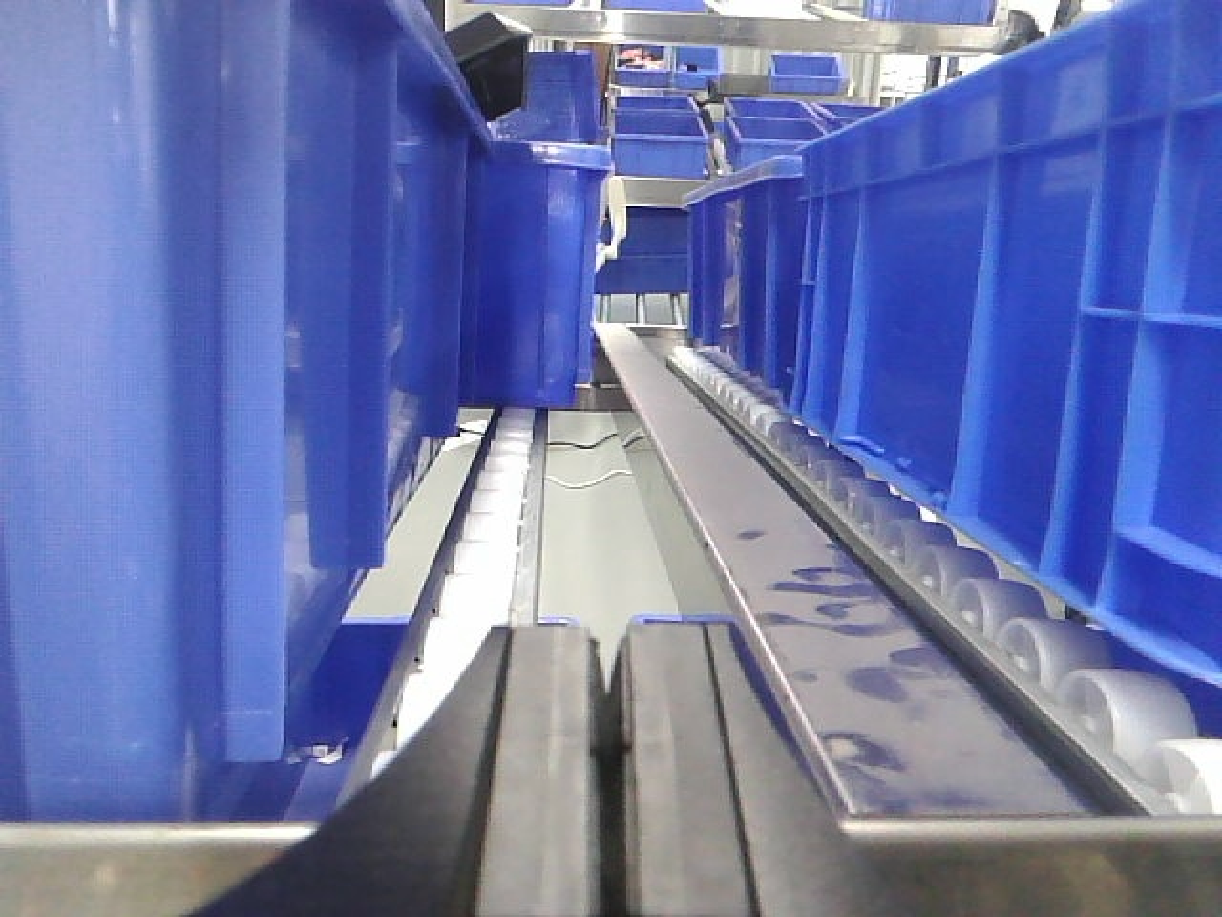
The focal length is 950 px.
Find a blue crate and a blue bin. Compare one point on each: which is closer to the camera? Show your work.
Blue crate: at (531, 195), depth ≈ 63.7 cm
Blue bin: at (201, 469), depth ≈ 17.7 cm
Depths: 17.7 < 63.7
Closer: blue bin
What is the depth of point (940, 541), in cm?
37.2
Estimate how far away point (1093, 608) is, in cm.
24.9
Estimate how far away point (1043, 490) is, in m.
0.29
